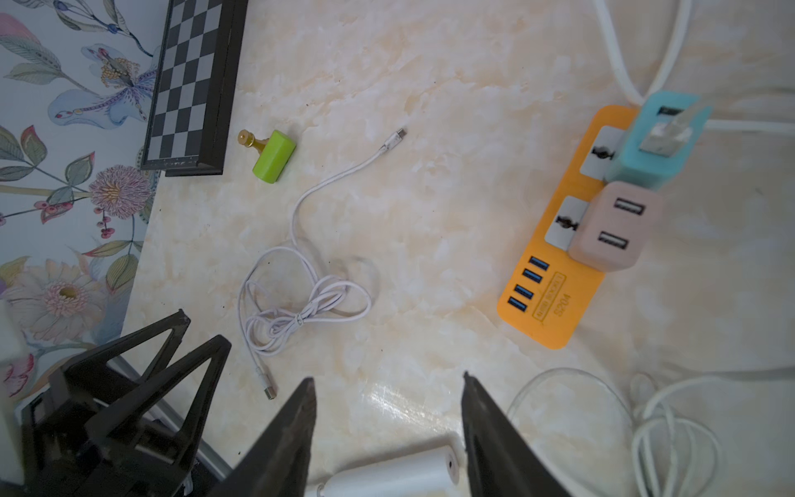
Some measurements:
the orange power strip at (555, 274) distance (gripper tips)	154 millimetres
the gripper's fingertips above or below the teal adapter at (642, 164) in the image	below
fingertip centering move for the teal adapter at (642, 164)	right by 134 millimetres and up by 55 millimetres
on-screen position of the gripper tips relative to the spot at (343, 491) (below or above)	above
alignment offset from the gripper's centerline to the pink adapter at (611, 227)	right by 119 millimetres and up by 26 millimetres
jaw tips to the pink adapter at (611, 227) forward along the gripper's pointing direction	74 millimetres
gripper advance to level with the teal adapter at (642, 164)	86 millimetres
